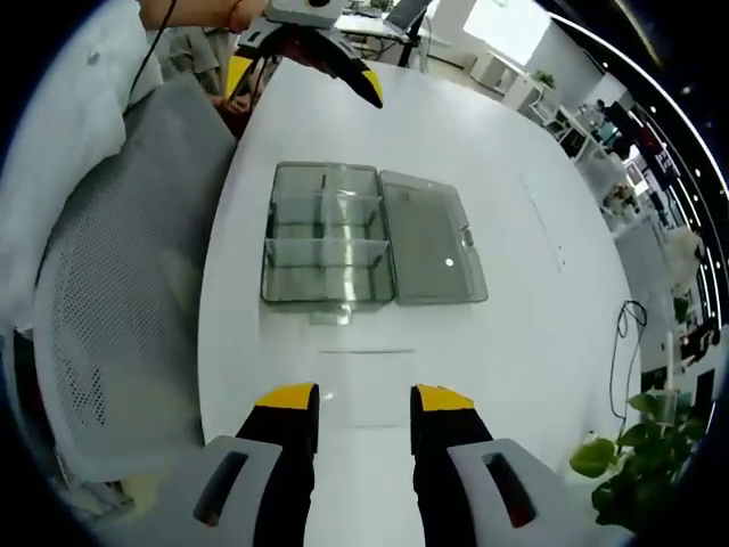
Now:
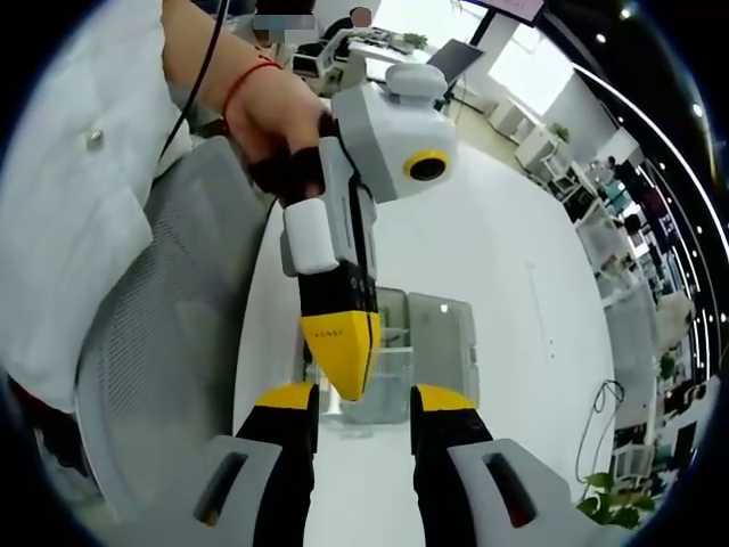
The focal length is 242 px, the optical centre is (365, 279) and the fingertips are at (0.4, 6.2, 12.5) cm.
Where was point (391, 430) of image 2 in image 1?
[380, 313]
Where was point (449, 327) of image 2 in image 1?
[434, 207]
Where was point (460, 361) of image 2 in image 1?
[454, 243]
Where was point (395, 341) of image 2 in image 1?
[373, 222]
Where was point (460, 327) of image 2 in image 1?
[448, 208]
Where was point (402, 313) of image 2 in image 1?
[376, 190]
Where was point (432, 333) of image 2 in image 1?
[414, 212]
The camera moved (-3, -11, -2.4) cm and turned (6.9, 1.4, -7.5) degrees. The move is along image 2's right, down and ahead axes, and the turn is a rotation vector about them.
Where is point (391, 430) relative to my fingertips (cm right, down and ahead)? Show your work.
Match in image 1: (380, 313)
Lens distortion: too large to triangulate
Estimated depth: about 26.1 cm
Right of the camera: about 3.2 cm
Down from the camera: about 19.0 cm
From the fingertips = (right, down, depth) - fingertips = (3.2, 19.0, 26.1) - (0.4, 6.2, 12.5) = (2.8, 12.8, 13.6) cm
If I closed now, would that point be between the fingertips? no
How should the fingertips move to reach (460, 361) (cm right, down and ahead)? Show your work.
Match in image 1: (454, 243)
Lens distortion: too large to triangulate
Estimated depth: about 30.6 cm
Right of the camera: about 13.3 cm
Down from the camera: about 11.5 cm
From the fingertips = (right, down, depth) - fingertips = (13.3, 11.5, 30.6) - (0.4, 6.2, 12.5) = (12.9, 5.3, 18.1) cm
If I closed now, would that point be between the fingertips? no
